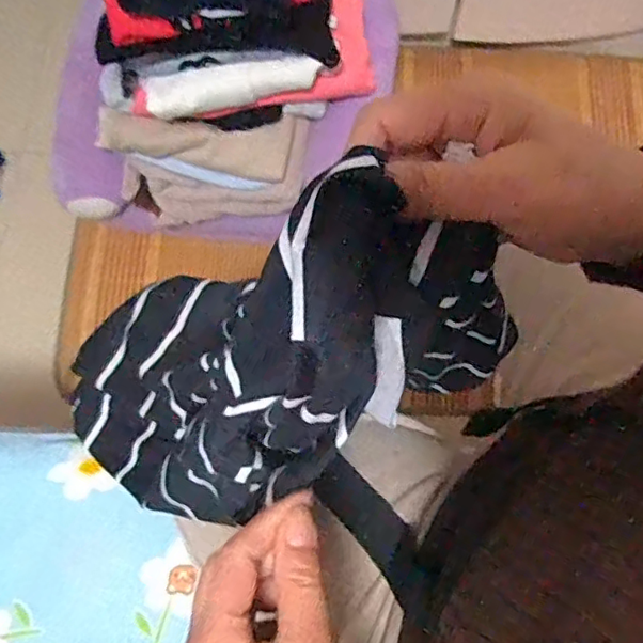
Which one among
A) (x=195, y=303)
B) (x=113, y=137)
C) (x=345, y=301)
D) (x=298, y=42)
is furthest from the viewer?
(x=113, y=137)

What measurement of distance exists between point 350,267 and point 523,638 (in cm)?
22.4

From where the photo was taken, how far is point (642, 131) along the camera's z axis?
1.348 meters

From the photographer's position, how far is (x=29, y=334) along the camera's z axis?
1.265 metres

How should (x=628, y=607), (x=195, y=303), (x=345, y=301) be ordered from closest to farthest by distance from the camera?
(x=345, y=301) → (x=628, y=607) → (x=195, y=303)

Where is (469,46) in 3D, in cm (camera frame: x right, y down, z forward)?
(31.8, -59.2, 134.7)

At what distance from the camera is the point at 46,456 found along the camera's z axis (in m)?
0.552

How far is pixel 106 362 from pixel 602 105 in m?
1.243

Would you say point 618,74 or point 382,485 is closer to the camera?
point 382,485

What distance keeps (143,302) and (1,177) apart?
887mm

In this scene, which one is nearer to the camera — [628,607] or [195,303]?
[628,607]

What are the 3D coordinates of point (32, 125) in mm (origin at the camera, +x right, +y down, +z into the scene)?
(-605, -410, 1311)

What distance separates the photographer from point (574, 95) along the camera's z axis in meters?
1.353

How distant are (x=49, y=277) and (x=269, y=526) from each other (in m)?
1.148

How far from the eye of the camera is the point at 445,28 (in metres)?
1.377

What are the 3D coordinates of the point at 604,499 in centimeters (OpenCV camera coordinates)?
(14.8, 9.3, 32.9)

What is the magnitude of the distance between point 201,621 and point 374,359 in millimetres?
131

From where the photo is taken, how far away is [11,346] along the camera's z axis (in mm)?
1255

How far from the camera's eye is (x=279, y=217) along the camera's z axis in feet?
3.348

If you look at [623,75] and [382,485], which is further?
[623,75]

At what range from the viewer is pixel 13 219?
1249 mm

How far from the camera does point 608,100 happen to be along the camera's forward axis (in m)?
1.344

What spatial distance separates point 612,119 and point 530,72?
0.664 feet
